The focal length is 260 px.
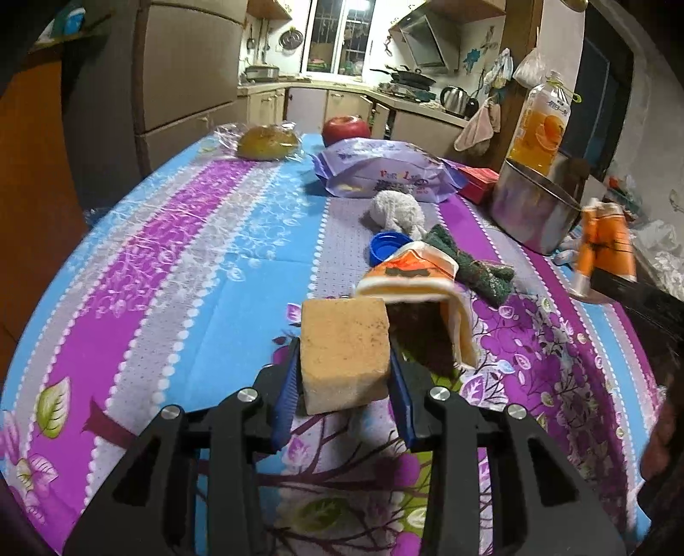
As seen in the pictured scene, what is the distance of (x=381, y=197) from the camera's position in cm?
23.4

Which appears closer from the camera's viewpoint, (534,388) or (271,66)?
(534,388)

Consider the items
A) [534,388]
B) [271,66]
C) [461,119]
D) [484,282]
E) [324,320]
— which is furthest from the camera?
[271,66]

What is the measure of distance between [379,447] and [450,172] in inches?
13.19

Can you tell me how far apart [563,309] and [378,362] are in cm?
26.0

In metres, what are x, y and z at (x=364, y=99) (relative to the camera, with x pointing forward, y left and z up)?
(1.728, -0.162, 1.474)

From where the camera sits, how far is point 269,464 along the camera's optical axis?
3.94 inches

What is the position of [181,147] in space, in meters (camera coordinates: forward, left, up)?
(0.554, 0.455, 0.377)

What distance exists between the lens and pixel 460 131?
4.066 ft

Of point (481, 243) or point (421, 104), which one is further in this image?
point (421, 104)

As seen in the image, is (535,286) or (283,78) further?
(283,78)

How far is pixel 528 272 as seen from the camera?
0.833ft

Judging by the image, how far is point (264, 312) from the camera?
16.4 centimetres

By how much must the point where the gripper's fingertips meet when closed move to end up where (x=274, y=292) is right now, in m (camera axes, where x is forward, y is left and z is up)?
(0.047, 0.048, 0.028)

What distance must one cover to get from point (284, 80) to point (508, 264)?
120.83 inches

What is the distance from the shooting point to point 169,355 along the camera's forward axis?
12.8cm

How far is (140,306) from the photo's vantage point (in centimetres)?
14.6

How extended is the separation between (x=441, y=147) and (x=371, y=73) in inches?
76.30

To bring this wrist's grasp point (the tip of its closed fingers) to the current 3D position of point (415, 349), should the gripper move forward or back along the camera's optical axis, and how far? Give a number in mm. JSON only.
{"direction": "forward", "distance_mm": 31}

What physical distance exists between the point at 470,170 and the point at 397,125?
3.757 ft

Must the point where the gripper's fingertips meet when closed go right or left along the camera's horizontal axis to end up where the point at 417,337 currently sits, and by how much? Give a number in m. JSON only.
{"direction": "right", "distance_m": 0.049}

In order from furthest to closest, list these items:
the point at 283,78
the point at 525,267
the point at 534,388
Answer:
the point at 283,78 → the point at 525,267 → the point at 534,388

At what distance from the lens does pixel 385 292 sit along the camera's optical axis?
0.135 m

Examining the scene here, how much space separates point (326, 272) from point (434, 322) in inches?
3.47

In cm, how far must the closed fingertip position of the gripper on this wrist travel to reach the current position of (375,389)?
3.0

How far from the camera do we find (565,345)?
18.0 cm

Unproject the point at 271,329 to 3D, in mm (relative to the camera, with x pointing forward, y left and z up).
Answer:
(157, 46, -29)
